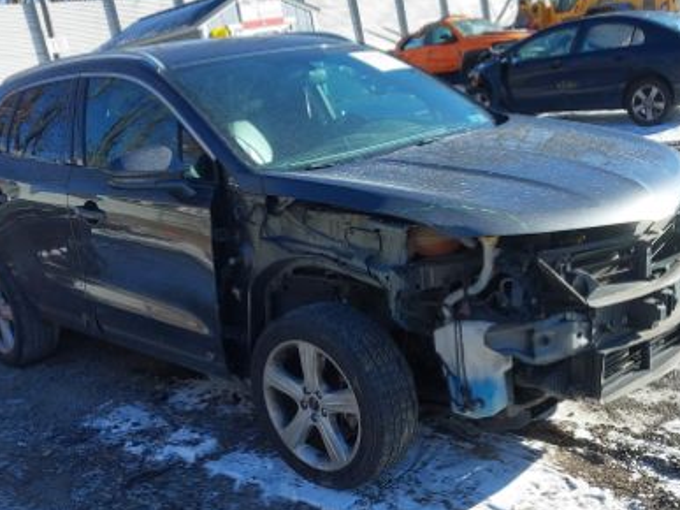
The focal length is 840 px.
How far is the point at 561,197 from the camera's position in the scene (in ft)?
10.2

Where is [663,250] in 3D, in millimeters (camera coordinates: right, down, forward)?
(1372, -17, 3568)

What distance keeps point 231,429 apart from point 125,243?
108 cm

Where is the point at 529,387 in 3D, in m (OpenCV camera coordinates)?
(0.72, 0.50, 3.15)

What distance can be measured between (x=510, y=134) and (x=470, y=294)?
4.42 ft

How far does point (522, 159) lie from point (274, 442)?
1642 millimetres

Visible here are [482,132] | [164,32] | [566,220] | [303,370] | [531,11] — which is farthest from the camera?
[531,11]

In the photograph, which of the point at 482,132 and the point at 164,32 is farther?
the point at 164,32

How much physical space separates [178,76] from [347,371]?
5.94 feet

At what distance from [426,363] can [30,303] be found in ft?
9.58

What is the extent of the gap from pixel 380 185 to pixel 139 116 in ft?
5.20

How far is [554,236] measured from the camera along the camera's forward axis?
10.1 feet

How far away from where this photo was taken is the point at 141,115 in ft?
14.0

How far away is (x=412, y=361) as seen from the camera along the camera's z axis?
11.9 ft

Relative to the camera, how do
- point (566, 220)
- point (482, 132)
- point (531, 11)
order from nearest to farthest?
1. point (566, 220)
2. point (482, 132)
3. point (531, 11)

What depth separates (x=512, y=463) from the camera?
3.56 meters

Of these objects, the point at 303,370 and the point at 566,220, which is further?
the point at 303,370

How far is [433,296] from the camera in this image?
3221mm

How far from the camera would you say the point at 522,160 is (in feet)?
11.7

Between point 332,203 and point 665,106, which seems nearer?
point 332,203

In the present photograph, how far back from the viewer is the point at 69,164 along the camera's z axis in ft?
15.3

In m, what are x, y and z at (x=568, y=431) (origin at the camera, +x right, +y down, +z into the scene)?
(1.04, 0.80, 3.77)

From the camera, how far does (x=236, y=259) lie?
3.83m
